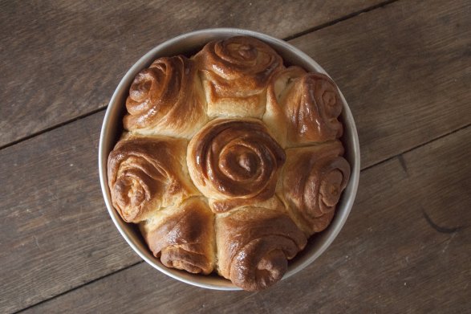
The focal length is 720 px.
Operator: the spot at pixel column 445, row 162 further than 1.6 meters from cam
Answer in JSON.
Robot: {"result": false}
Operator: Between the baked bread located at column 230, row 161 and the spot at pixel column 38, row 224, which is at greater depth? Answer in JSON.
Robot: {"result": "spot at pixel column 38, row 224"}
